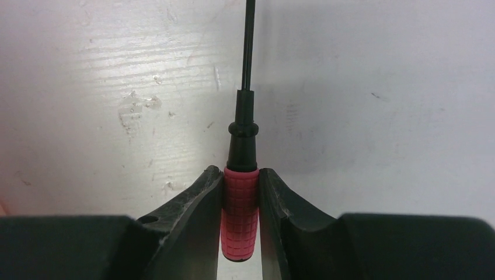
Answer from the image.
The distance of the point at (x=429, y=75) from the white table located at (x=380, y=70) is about 3.2 cm.
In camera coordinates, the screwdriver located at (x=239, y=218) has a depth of 13.6 cm.
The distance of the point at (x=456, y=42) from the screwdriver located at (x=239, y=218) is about 16.4 cm.
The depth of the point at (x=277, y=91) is 15.4 cm.
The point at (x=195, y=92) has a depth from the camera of 15.2 cm.
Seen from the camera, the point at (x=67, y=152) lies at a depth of 15.9 cm.
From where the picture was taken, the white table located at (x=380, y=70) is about 15.3 cm away.
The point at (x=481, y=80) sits 15.8 cm from the camera.
